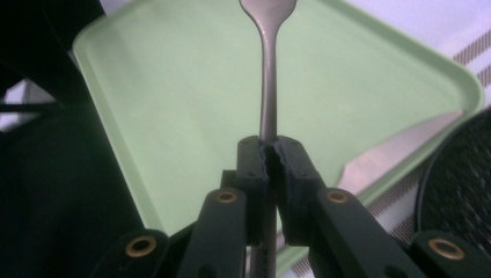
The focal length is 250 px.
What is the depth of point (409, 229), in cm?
16.4
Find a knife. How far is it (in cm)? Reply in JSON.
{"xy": [367, 168], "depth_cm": 18.1}
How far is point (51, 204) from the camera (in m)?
0.24
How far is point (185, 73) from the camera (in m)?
0.27
